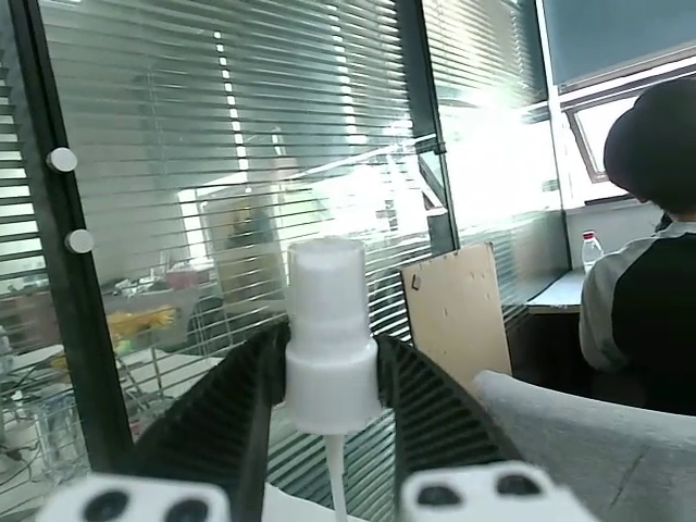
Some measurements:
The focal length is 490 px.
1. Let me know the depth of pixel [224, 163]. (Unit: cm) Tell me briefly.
The camera sees pixel [224, 163] at a depth of 76.4 centimetres.
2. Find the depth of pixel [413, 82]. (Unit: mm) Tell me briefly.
In camera coordinates, pixel [413, 82] has a depth of 1182 millimetres.
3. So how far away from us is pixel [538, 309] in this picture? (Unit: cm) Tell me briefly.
The range from the camera to pixel [538, 309] is 163.7 centimetres.
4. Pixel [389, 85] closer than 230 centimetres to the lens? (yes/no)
yes
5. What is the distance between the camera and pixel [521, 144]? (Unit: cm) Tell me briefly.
In camera coordinates, pixel [521, 144] has a depth of 166.0 centimetres.
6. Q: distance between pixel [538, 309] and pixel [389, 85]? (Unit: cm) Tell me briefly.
Pixel [538, 309] and pixel [389, 85] sit about 93.5 centimetres from each other.
